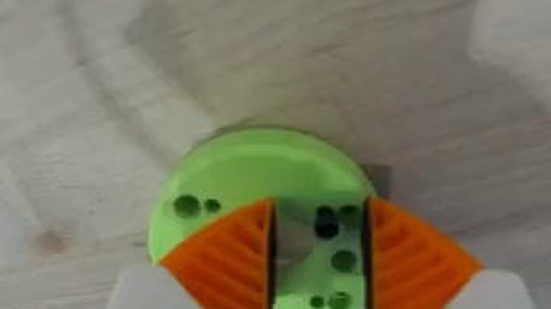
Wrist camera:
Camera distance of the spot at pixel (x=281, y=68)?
20.2 cm.
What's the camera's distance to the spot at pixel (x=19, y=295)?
25.2 cm.
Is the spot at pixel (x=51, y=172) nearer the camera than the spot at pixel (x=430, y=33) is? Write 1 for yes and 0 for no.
0
